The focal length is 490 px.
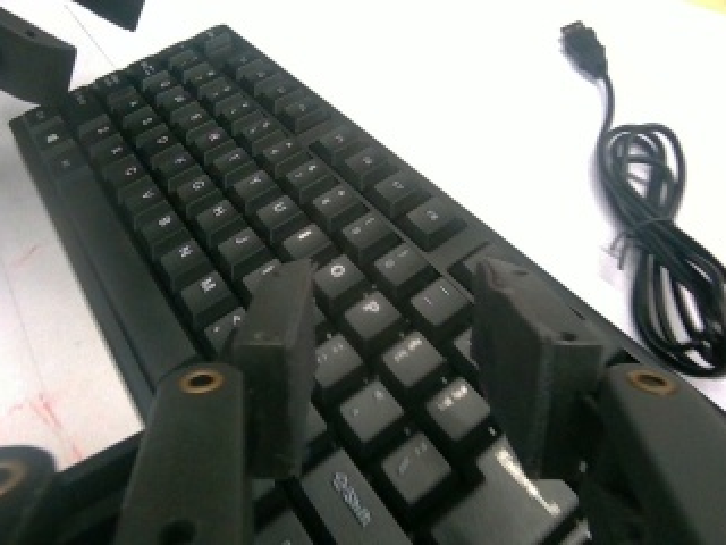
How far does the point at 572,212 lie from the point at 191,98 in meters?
0.180

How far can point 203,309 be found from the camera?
0.523 ft

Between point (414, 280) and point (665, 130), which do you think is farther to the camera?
point (665, 130)

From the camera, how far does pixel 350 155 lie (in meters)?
0.202

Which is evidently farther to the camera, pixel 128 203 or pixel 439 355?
pixel 128 203

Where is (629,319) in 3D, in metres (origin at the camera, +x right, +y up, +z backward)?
(0.092, -0.016, -0.172)

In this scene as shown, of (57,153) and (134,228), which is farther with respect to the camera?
(57,153)

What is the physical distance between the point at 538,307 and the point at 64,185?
0.204 metres

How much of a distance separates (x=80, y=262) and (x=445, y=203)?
0.456ft

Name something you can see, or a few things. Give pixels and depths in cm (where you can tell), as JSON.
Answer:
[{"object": "keys", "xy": [389, 312], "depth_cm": 15.3}, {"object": "cable", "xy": [665, 282]}]

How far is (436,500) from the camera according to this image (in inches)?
4.85

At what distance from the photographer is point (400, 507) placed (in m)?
0.122

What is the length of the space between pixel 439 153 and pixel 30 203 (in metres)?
0.192

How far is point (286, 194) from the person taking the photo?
19.5cm

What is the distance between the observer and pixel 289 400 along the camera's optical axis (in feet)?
0.244

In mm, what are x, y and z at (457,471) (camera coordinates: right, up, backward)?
(24, -51, -128)

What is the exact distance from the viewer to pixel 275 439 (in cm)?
7.5

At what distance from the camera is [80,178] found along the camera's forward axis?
0.207m
